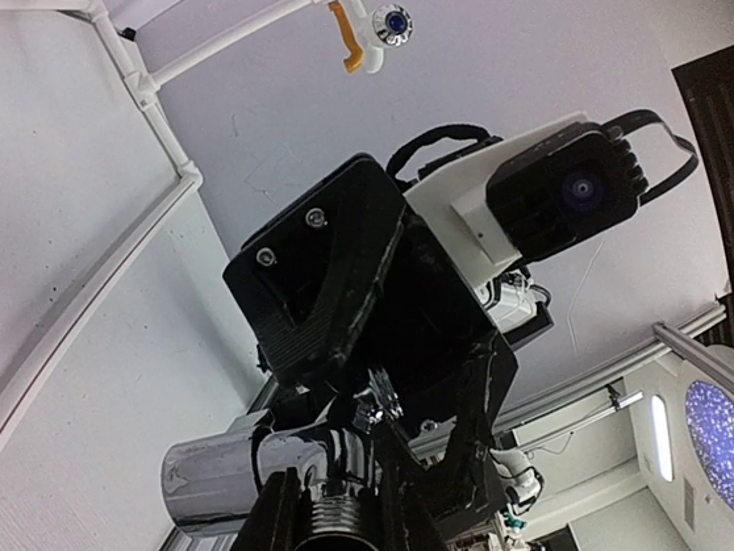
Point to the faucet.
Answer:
(263, 471)

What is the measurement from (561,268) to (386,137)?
41.1cm

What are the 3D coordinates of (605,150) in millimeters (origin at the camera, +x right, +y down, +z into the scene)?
(80, -41, 132)

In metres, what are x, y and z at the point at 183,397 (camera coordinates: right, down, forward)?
(-0.229, 0.156, 0.518)

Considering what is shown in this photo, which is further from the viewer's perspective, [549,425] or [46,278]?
[549,425]

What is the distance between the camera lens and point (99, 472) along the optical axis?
1.112ft

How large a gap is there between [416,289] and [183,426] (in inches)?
17.56

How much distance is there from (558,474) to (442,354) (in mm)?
6339

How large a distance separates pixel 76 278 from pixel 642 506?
21.002 feet

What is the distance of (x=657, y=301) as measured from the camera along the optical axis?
31.80 inches

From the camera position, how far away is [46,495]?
0.272 meters

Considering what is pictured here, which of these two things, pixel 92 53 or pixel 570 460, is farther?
pixel 570 460

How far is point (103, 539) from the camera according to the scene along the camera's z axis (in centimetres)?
30.3

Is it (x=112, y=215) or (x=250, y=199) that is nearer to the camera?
(x=112, y=215)

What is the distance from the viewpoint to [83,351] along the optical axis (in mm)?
386

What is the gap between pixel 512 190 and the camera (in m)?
0.154

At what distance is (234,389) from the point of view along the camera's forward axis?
645mm

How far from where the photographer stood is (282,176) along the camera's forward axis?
805 mm
